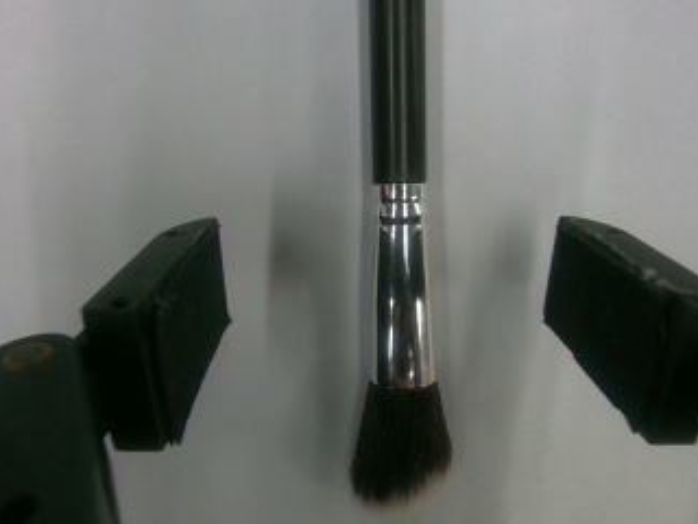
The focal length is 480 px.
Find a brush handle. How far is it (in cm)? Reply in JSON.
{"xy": [389, 73], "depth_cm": 9.9}
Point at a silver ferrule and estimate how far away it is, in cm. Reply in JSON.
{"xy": [400, 276], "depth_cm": 10.4}
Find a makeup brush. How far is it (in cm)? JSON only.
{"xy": [402, 453], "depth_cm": 10.6}
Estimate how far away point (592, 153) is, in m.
0.110
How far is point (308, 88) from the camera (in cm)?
10.8
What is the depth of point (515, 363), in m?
0.118
